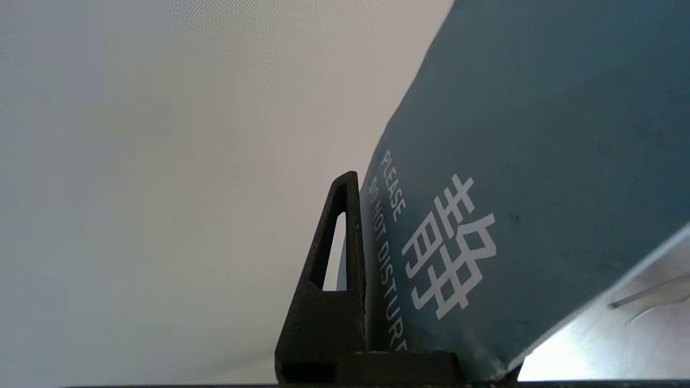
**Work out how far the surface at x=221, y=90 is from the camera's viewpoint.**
24.7 cm

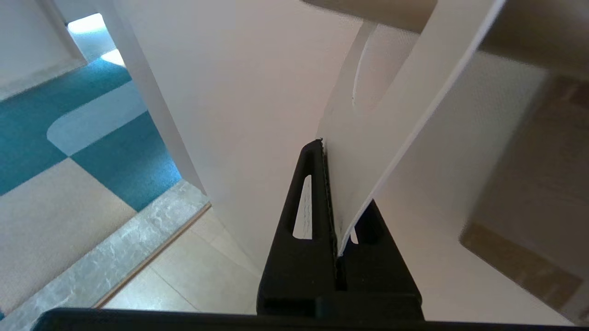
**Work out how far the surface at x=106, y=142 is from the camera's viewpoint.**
169.7 cm

